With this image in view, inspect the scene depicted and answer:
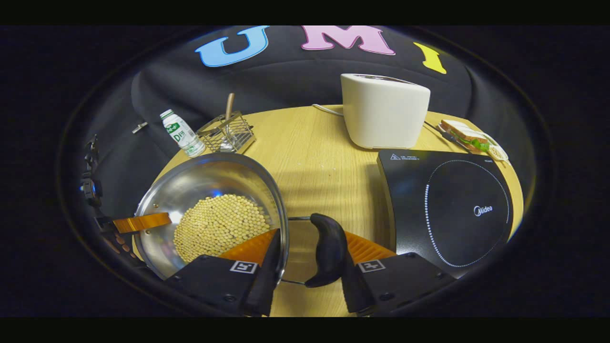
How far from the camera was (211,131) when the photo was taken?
0.239 metres

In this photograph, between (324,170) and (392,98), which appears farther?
(324,170)

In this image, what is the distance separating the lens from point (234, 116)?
0.856ft

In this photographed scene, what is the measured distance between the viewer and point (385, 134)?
0.201m

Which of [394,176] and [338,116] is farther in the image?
[338,116]

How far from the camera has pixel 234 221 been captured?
0.604 ft

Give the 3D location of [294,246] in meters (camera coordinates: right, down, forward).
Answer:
(-0.014, 0.092, 0.167)

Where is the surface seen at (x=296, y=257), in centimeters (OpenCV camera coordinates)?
(-1.1, 10.5, 15.6)

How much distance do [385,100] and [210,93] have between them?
72.7 centimetres

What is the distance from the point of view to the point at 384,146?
8.72 inches

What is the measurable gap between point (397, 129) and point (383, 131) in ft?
0.086

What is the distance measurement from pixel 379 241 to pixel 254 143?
1.154ft

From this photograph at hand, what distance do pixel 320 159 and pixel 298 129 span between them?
0.136 metres

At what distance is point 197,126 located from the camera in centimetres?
59.9

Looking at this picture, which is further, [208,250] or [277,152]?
[277,152]

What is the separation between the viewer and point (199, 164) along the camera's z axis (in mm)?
187

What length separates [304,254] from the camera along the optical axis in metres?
0.158

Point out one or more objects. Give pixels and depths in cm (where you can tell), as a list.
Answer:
- wooden table (314, 157): 26.0 cm
- pot (209, 209): 19.8 cm
- induction cooktop (452, 209)
- toaster (385, 110): 16.3 cm
